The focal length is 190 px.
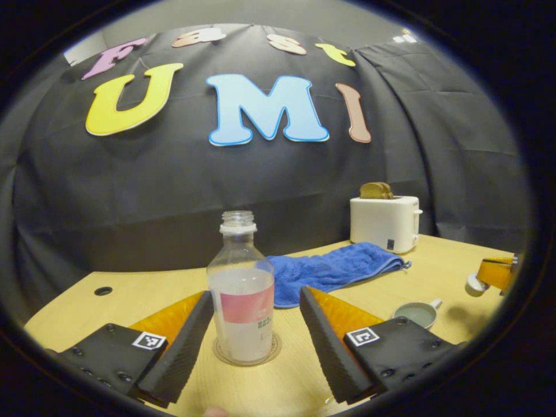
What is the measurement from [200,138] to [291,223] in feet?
1.333

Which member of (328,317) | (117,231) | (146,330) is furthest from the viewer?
(117,231)

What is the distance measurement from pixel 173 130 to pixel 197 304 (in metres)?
0.535

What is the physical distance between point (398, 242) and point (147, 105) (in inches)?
35.96

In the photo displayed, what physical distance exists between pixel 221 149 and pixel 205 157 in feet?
0.174

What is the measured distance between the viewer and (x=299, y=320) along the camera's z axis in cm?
26.0

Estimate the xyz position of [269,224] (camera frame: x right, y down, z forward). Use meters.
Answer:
(-0.025, 0.055, 0.558)

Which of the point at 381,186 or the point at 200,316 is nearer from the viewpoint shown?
the point at 200,316

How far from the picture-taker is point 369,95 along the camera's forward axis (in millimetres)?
691

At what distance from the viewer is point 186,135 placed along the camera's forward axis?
1.492 feet

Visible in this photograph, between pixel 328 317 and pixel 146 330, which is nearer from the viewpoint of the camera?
pixel 146 330

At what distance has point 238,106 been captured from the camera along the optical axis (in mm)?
494

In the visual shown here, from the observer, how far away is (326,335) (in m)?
0.078

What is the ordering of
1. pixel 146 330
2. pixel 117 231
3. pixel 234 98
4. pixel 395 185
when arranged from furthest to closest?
pixel 395 185
pixel 234 98
pixel 117 231
pixel 146 330

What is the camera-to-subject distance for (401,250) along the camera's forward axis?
1.502ft

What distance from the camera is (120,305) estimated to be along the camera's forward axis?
242 millimetres

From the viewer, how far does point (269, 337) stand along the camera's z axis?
0.167 meters

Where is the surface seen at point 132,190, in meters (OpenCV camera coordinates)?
(-0.416, -0.062, 0.414)

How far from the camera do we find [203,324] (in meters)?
0.108

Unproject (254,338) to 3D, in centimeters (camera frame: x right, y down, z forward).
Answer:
(-1.8, 15.4, 14.8)

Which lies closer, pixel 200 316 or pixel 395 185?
pixel 200 316

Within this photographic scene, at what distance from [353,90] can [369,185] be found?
55.3 cm

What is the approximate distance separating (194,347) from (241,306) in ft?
0.210
